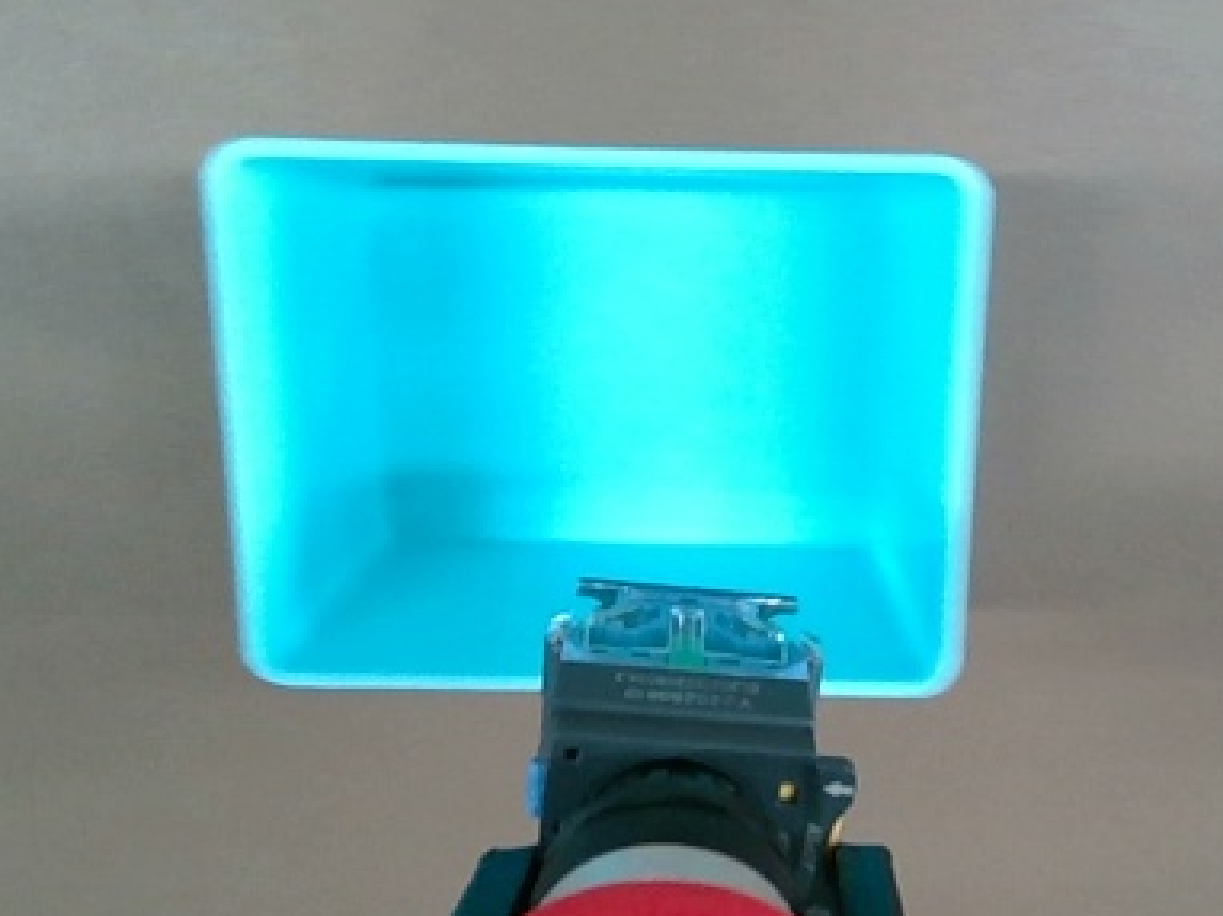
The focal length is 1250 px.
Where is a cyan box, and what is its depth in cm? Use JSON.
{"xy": [517, 369], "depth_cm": 30.7}
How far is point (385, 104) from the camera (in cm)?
29.2
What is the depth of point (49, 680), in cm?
32.6
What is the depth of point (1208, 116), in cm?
29.6
